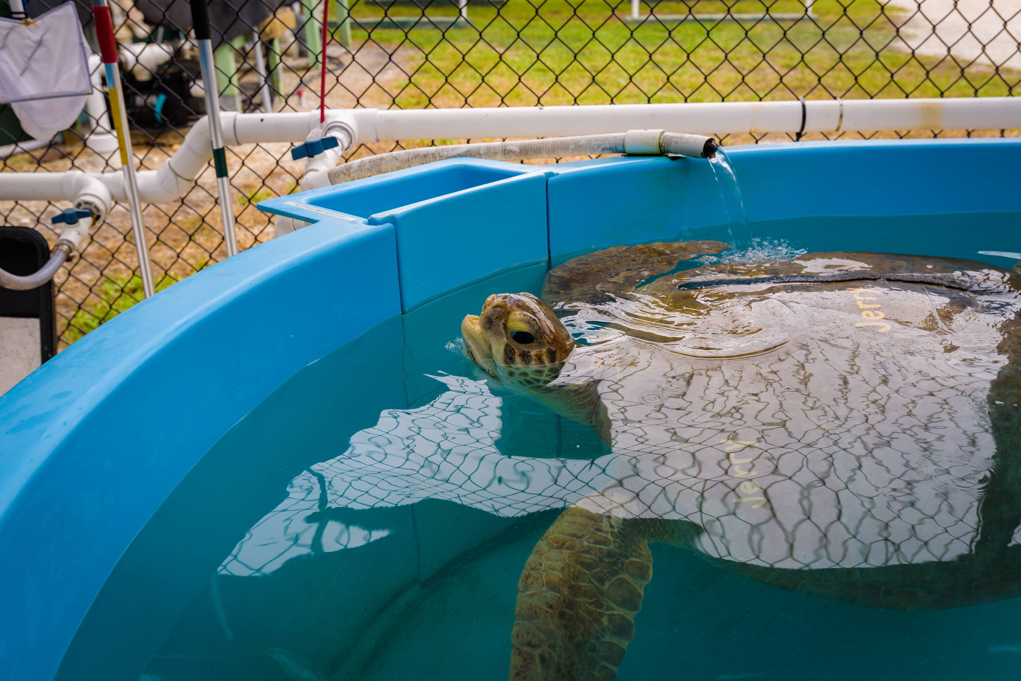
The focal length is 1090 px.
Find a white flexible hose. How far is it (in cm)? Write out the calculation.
Position in the image: (531, 152)
Endpoints: (332, 168), (712, 140)
Span in pixels = √((712 - 332)² + (168 - 140)²) = 381 px
Physical span ≈ 80.0 cm
Distance = focal length × physical span / span in pixels = 1090 × 80.0 / 381 = 228.9 cm
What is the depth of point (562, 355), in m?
1.807
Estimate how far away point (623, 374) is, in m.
1.806
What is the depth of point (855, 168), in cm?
241.7
